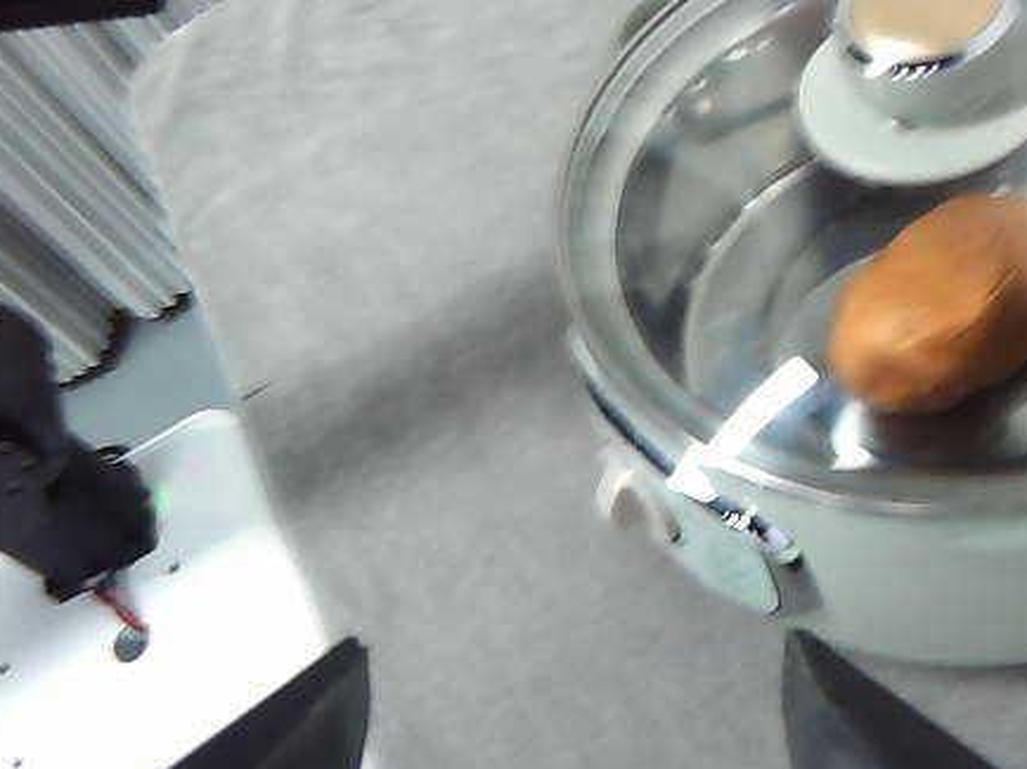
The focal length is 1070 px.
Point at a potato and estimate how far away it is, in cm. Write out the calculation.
Pixel: (980, 285)
Opposite edges: (909, 226), (1002, 377)
Size in the image = sqrt((1002 - 909)^2 + (377 - 226)^2) = 177 px
True size ≈ 5.9 cm
Distance from the camera = focal length * true size / size in the image = 1070 * 5.9 / 177 = 35.7 cm
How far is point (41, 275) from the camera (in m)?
1.556
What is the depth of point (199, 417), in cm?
54.7
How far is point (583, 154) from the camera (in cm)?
37.6
